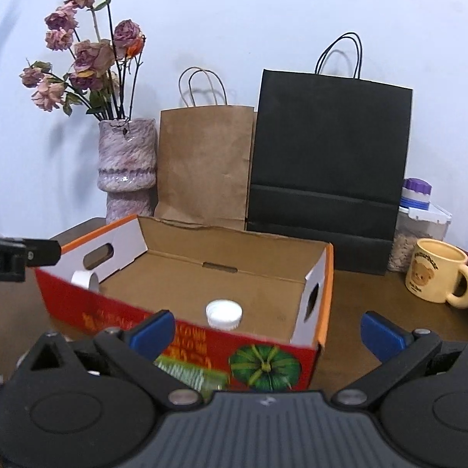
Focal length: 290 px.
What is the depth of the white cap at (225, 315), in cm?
32.3
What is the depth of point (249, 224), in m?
0.497
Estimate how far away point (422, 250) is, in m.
0.404
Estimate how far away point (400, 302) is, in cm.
39.8
